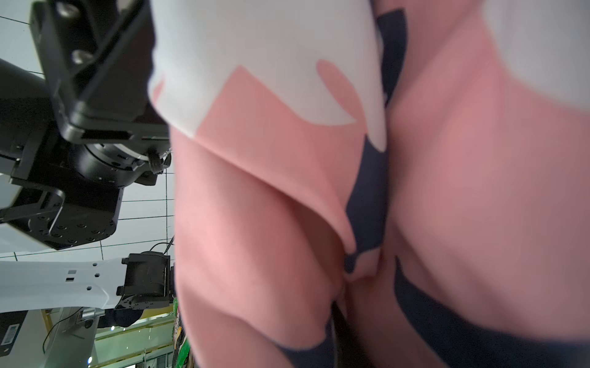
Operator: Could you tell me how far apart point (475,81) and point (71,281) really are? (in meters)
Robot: My estimate is 0.475 meters.
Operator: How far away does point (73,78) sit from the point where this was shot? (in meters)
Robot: Depth: 0.067 meters.
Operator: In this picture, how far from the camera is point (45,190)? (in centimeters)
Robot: It's 16.6 centimeters away.
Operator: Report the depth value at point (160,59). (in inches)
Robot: The depth is 1.8 inches.
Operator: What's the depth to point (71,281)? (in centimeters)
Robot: It's 30.6 centimeters away.
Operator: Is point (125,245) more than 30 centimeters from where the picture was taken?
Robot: Yes
